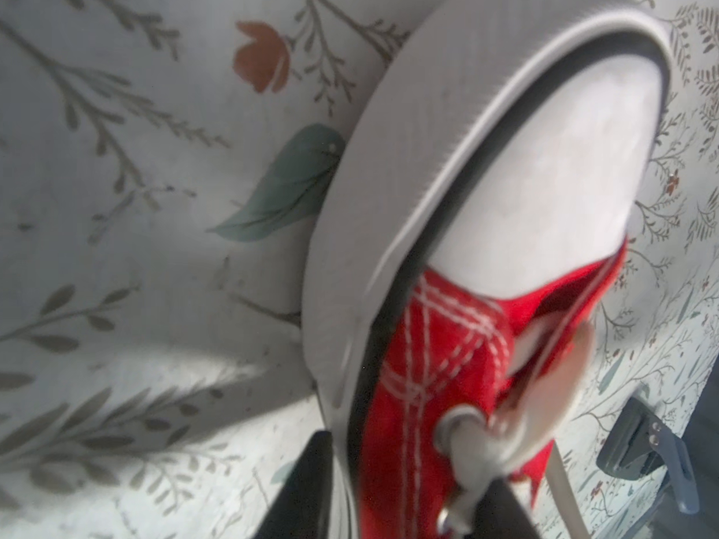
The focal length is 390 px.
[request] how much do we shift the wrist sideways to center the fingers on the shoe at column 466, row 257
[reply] That's 1.3 cm to the right.
